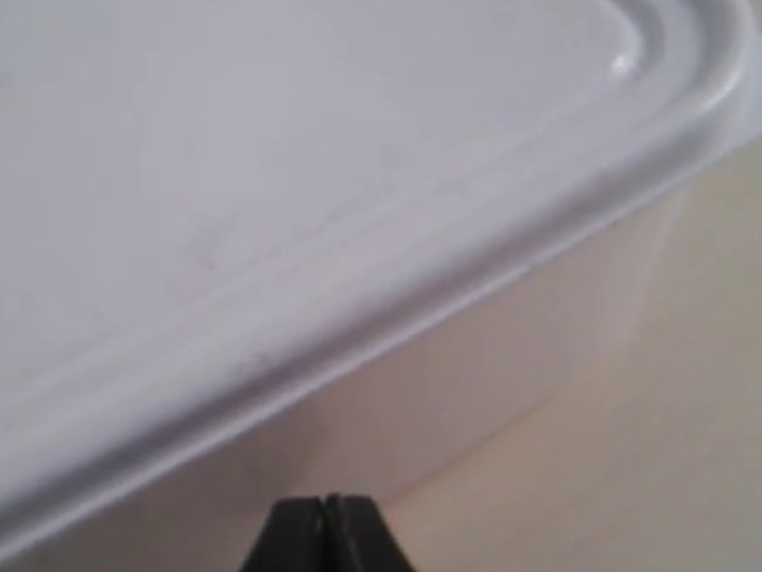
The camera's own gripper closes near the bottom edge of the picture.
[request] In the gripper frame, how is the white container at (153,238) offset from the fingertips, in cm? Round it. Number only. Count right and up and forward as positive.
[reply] [-2, 4, 1]
